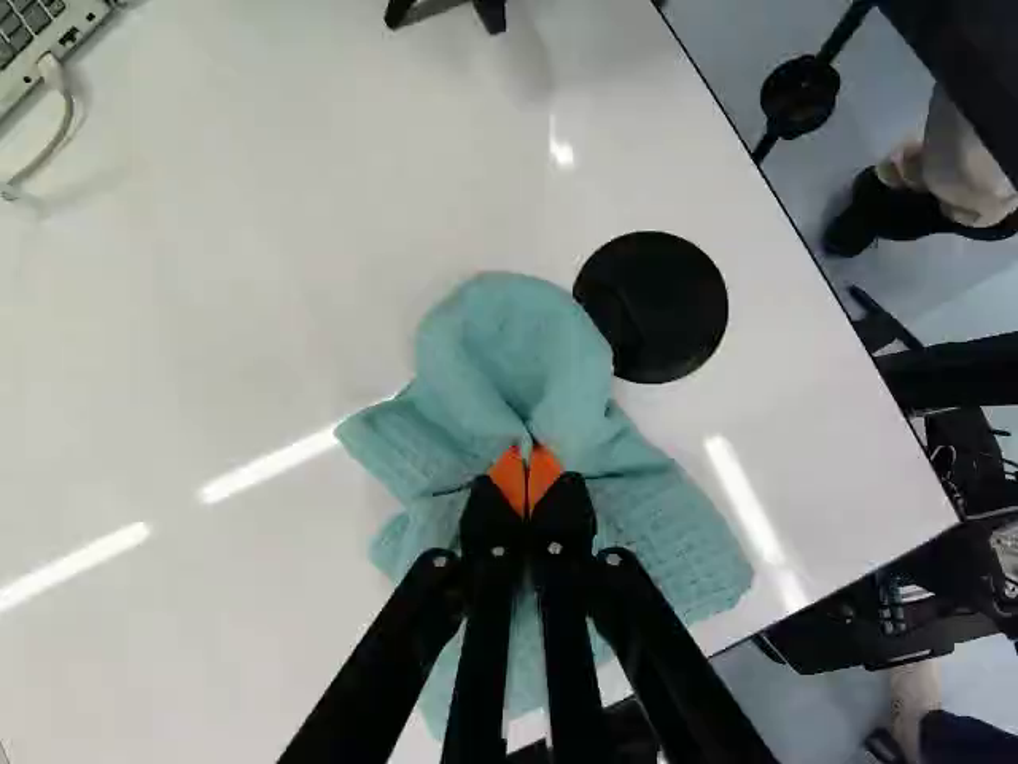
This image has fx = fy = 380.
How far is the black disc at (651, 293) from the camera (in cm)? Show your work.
Physical span ≈ 8.8 cm
Opposite edges: (622, 237), (693, 370)
Span in pixels = √((693 - 622)² + (370 - 237)²) = 151 px
Depth = focal length × physical span / span in pixels = 380 × 8.8 / 151 = 22.1 cm
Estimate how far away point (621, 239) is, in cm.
22.4
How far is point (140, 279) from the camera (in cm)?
23.7
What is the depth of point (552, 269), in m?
0.226
